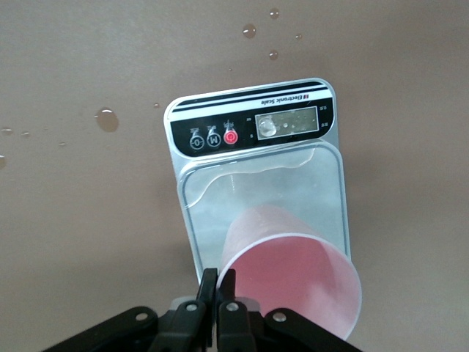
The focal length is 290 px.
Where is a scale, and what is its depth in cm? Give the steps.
Position in the image: (251, 147)
Edges: (177, 190), (342, 165)
Span in pixels = √((342 − 177)² + (190 − 165)²) = 167 px
Physical span ≈ 14.4 cm
Distance = focal length × physical span ÷ span in pixels = 290 × 14.4 ÷ 167 = 25.0 cm
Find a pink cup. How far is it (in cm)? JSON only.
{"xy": [289, 268], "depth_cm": 23.0}
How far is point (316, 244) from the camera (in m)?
0.210
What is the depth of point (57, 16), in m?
0.228
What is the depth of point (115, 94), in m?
0.247
